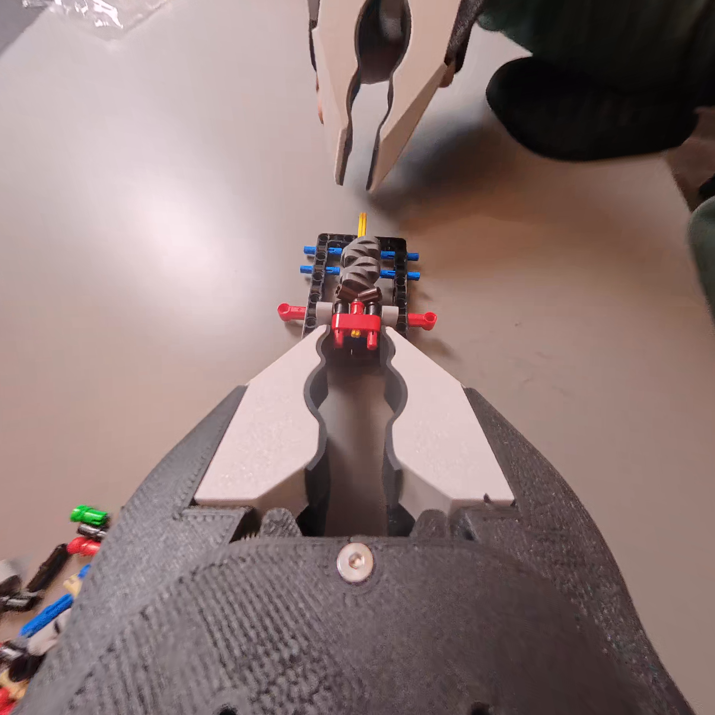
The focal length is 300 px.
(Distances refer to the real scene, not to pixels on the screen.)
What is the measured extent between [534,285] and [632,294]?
0.070 metres

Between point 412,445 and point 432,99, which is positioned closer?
point 412,445

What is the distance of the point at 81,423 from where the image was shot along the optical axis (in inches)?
5.65

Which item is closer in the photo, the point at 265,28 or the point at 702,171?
the point at 265,28

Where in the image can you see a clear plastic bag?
[89, 11]

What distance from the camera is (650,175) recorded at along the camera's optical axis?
0.842 ft

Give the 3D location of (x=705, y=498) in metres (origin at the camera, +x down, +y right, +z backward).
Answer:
(0.072, 0.178, -0.154)

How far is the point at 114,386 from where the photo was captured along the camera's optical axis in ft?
0.497

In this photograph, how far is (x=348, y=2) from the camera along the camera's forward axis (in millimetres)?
139

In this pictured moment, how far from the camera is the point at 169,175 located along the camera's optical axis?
21.0 centimetres

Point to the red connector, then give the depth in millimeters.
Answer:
[356, 321], 141 millimeters

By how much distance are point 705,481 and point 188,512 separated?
0.786ft

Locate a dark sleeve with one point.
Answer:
(599, 97)

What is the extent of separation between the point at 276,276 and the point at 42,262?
13.4cm

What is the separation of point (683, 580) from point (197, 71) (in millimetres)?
469

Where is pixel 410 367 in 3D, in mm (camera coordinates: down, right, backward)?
(3, 19, -105)

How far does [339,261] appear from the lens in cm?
19.2

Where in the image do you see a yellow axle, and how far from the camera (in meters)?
(362,222), 0.178 meters

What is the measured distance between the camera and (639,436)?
164 mm

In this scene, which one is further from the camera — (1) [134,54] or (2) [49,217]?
(1) [134,54]

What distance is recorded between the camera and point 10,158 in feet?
0.665
